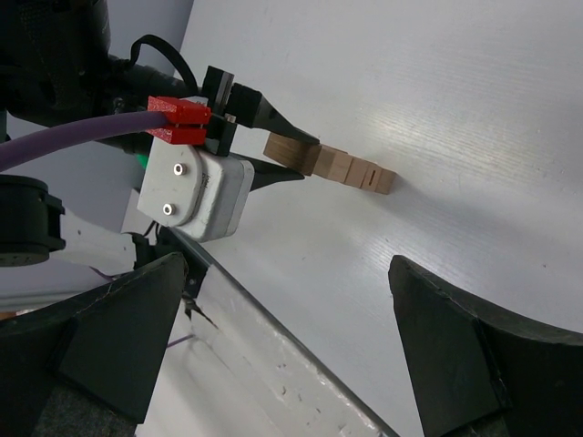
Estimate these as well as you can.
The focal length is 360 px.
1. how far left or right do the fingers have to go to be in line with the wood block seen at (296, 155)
0.2 cm right.
